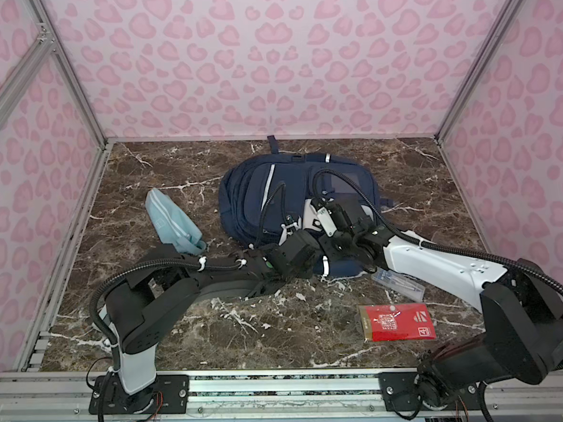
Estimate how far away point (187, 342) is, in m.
0.823
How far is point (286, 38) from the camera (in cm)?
99.4
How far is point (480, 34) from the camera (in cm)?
97.9
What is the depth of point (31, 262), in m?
0.902
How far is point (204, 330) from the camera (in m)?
0.835
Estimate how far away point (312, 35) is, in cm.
98.9
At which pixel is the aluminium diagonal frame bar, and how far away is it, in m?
(43, 43), 0.913 m
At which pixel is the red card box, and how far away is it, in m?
(380, 323), 0.835 m
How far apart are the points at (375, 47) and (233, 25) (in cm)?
40.6
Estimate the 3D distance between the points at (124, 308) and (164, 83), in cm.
77.2
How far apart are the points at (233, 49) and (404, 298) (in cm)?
79.9
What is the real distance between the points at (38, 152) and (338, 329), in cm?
88.1
